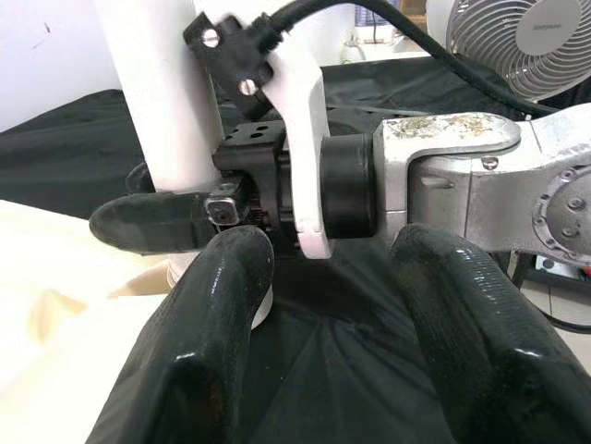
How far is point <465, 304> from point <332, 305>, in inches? 6.4 in.
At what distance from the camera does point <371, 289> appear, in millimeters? 228 mm.
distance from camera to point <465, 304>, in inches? 2.5 in.
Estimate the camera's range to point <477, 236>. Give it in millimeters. 136 mm.
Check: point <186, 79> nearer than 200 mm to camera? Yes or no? Yes.
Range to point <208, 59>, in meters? 0.124 m.
